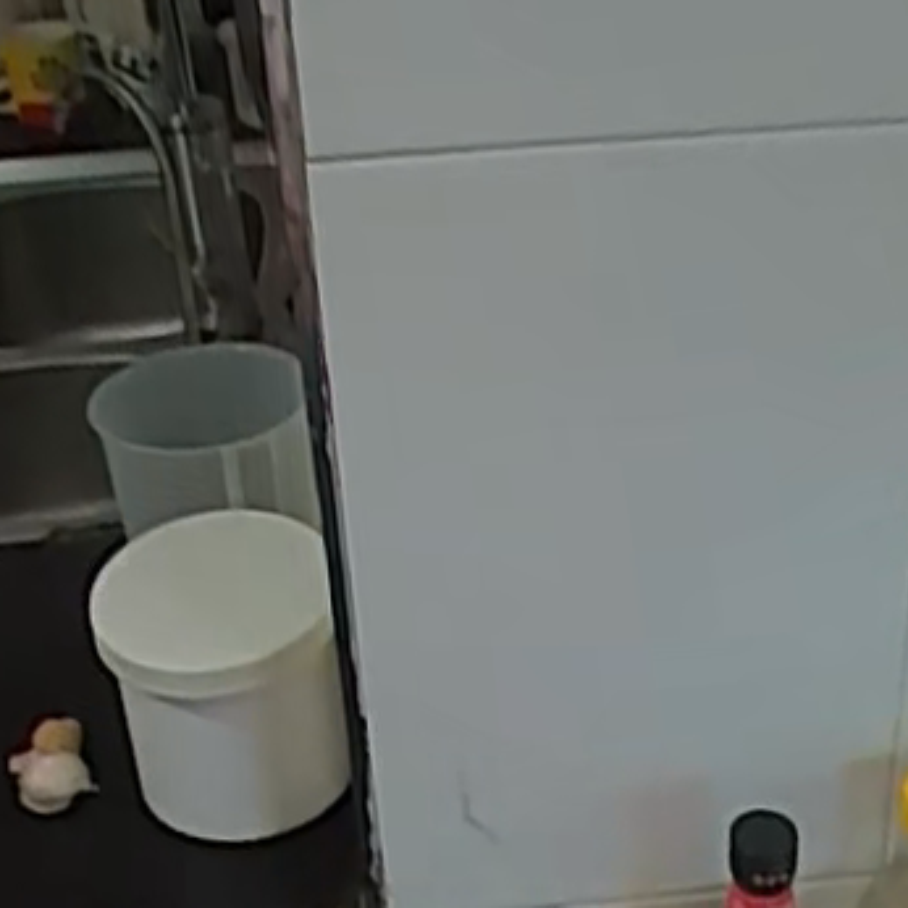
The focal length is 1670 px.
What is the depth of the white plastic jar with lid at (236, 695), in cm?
89.9
